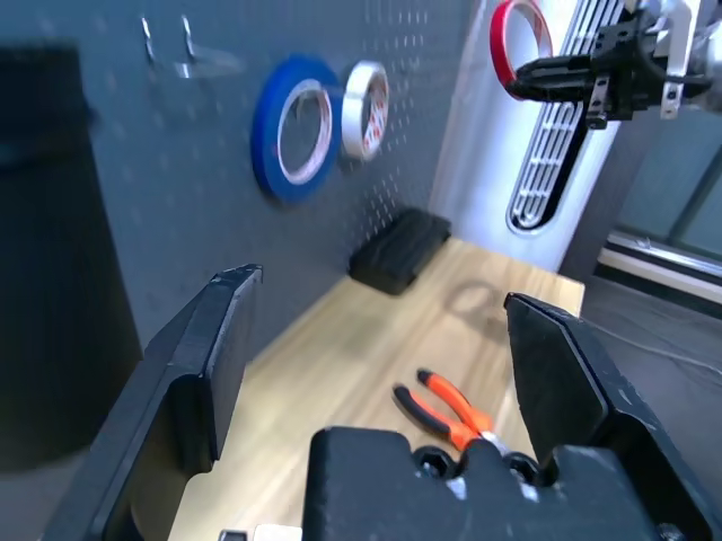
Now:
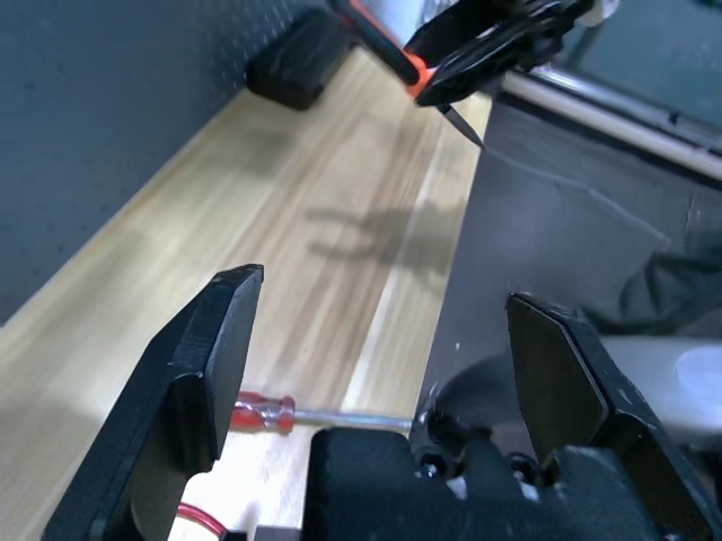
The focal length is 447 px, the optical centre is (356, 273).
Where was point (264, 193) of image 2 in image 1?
[357, 373]
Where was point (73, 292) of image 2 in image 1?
hidden
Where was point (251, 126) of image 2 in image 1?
[349, 310]
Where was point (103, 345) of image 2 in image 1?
[190, 520]
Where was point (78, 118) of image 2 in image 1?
hidden
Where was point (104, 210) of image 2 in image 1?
hidden
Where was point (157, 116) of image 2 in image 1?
[271, 305]
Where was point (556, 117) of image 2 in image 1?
[664, 291]
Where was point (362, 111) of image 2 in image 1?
[453, 295]
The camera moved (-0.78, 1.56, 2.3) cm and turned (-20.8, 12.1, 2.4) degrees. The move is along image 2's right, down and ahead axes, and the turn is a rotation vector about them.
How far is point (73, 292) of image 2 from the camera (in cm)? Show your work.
Match in image 1: hidden, so can't triangulate
Estimated depth ≈ 34.6 cm
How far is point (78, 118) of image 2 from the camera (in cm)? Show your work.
Match in image 1: hidden, so can't triangulate
Estimated depth ≈ 29.5 cm
